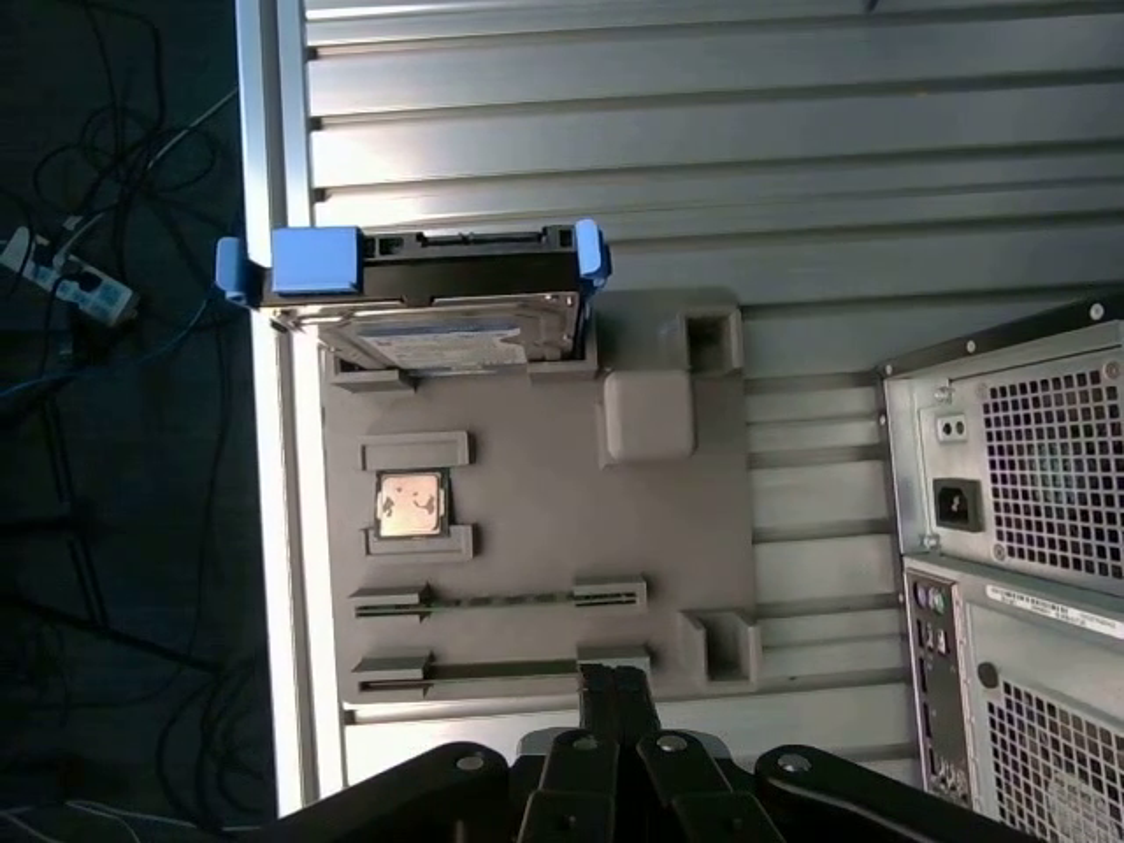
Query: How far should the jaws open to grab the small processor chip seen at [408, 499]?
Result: 0.034 m.
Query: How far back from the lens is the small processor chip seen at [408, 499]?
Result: 0.351 m.
